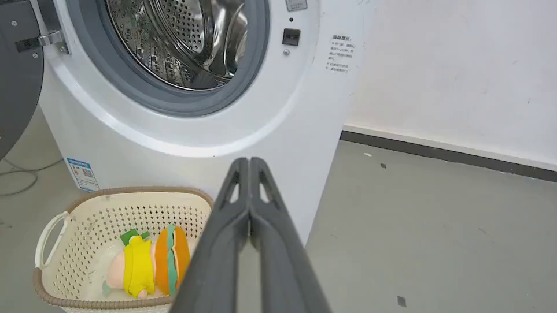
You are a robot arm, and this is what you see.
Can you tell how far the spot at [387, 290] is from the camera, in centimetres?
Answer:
63.7 cm
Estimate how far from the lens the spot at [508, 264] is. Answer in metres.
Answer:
0.721 m
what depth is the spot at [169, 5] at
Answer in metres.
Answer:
0.721 m
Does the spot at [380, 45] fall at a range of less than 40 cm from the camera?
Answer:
no
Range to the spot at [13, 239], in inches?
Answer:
23.5 in
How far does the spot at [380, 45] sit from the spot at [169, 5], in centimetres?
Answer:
59.6 cm
